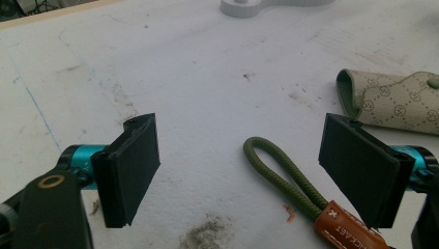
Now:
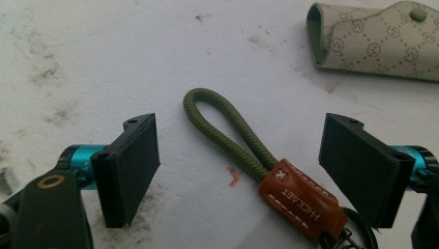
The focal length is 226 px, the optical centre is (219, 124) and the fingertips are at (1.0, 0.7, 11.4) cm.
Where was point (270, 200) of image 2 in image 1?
[326, 235]
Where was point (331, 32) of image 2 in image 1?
[363, 95]
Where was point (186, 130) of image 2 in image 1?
[246, 171]
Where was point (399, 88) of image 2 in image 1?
[424, 142]
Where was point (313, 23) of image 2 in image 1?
[342, 84]
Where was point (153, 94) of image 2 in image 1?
[216, 140]
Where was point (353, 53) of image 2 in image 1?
[382, 112]
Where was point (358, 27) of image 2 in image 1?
[385, 92]
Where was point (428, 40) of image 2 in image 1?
out of view
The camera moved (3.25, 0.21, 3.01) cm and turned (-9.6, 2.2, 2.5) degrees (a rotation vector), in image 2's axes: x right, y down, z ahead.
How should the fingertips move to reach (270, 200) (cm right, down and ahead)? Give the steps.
Same point in image 1: (326, 235)
Lens distortion: small
Corrected for the turn = (326, 235) rotated by (9.6, -2.2, -2.5) degrees = (313, 186)
Disparity in x = 313 - 270 = 43 px
Pixels from centre = 313 - 219 = 94 px
Depth = (focal length · move right - pixels from centre · move ahead) / disparity = (226 · 3.25 - 94 · 3.01) / 43 = (734.5 - 282.94) / 43 = 451.56 / 43 = 10.5 cm
Right of the camera = (x - centre x) · depth / focal length = (270 - 219) · 10.5 / 226 = 2.4 cm
Down from the camera = (y - centre y) · depth / focal length = (200 - 124) · 10.5 / 226 = 3.5 cm
From the fingertips = (right, down, depth) - fingertips = (2.4, 3.5, 10.5) - (1.0, 0.7, 11.4) = (1.4, 2.8, -0.9) cm
Is that point where the fingertips would close? no
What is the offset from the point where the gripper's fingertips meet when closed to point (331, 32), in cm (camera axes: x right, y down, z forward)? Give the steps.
Same point in image 1: (363, 95)
Lens distortion: small
Corrected for the turn = (363, 95) rotated by (9.6, -2.2, -2.5) degrees = (354, 50)
Disparity in x = 354 - 331 = 23 px
Pixels from centre = 354 - 219 = 135 px
Depth = (focal length · move right - pixels from centre · move ahead) / disparity = (226 · 3.25 - 135 · 3.01) / 23 = (734.5 - 406.35) / 23 = 328.15 / 23 = 14.3 cm
Right of the camera = (x - centre x) · depth / focal length = (331 - 219) · 14.3 / 226 = 7.1 cm
Down from the camera = (y - centre y) · depth / focal length = (32 - 124) · 14.3 / 226 = -5.8 cm
From the fingertips = (right, down, depth) - fingertips = (7.1, -5.8, 14.3) - (1.0, 0.7, 11.4) = (6.1, -6.5, 2.9) cm
Is that point where the fingertips would close? no
